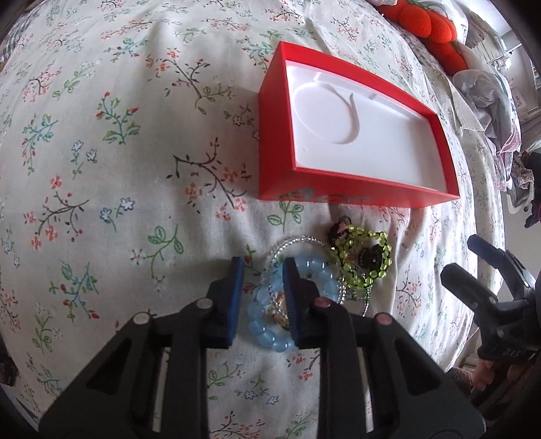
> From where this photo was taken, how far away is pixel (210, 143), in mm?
I'd estimate 127 mm.
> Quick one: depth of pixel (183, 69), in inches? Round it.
Maybe 5 in.
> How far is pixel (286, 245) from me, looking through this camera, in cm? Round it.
13 cm from the camera.
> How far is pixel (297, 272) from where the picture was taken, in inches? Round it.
Pixel (297, 272) sits about 4 in away.
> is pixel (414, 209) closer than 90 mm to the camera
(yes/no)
No
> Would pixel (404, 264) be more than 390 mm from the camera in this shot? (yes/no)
No
